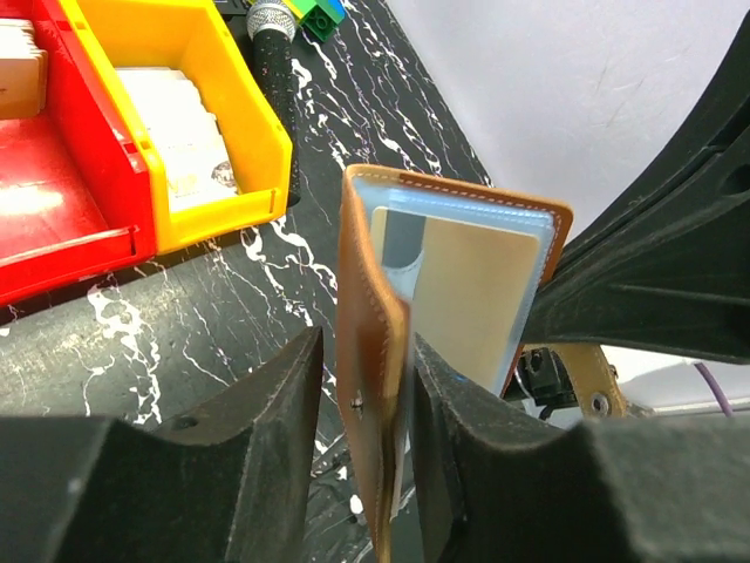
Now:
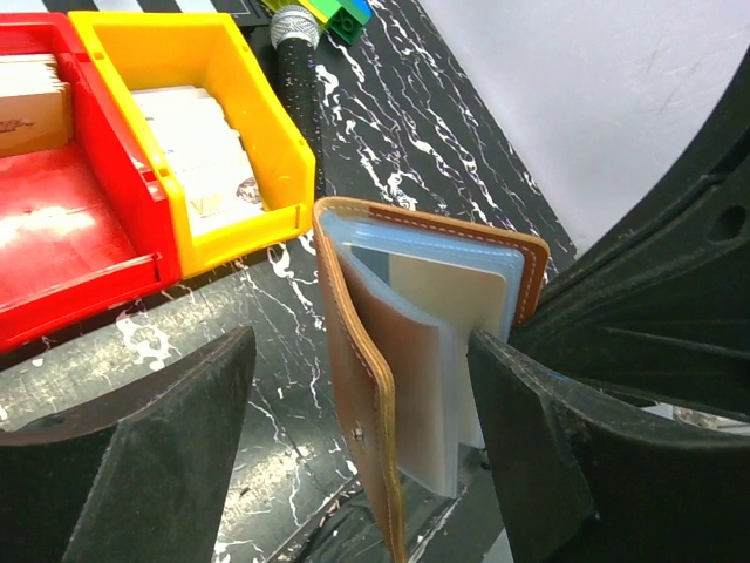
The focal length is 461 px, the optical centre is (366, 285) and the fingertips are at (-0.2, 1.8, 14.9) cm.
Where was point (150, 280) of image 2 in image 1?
[125, 254]
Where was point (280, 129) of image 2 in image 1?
[259, 114]
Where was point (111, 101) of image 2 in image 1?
[93, 72]
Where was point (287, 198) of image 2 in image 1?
[263, 183]
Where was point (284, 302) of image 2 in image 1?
[256, 284]
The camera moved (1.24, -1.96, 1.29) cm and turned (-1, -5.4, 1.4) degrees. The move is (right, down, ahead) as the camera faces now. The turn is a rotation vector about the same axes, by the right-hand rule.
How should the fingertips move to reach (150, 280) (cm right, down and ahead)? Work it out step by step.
Match in image 1: (125, 254)
Lens distortion: small
Without the rotation = (125, 254) rotated by (1, 5.4, -1.4) degrees = (177, 253)
Disparity in x = 177 - 150 = 27 px
Pixels from centre = 177 - 366 = -189 px
Depth = (focal length * move right - pixels from centre * move ahead) / disparity = (461 * 1.24 - (-189) * 1.29) / 27 = (571.64 - (-243.81)) / 27 = 815.45 / 27 = 30.2 cm
Right of the camera ~ -14.3 cm
Down from the camera ~ -0.3 cm
Offset = (right, down, depth) - fingertips = (-14.3, -0.3, 30.2) - (-0.2, 1.8, 14.9) = (-14.1, -2.1, 15.3) cm
Between the fingers? no
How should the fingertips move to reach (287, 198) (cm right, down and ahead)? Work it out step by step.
Match in image 1: (263, 183)
Lens distortion: small
Without the rotation = (263, 183) rotated by (1, 5.4, -1.4) degrees = (305, 178)
Disparity in y = 178 - 198 = -20 px
Pixels from centre = 178 - 285 = -107 px
Depth = (focal length * move down - pixels from centre * move ahead) / disparity = (461 * (-1.96) - (-107) * 1.29) / (-20) = (-903.56 - (-138.03)) / (-20) = -765.53 / (-20) = 38.3 cm
Right of the camera = (x - centre x) * depth / focal length = (287 - 366) * 38.3 / 461 = -6.6 cm
Down from the camera = (y - centre y) * depth / focal length = (198 - 285) * 38.3 / 461 = -7.2 cm
Offset = (right, down, depth) - fingertips = (-6.6, -7.2, 38.3) - (-0.2, 1.8, 14.9) = (-6.4, -9.0, 23.4) cm
Between the fingers? no
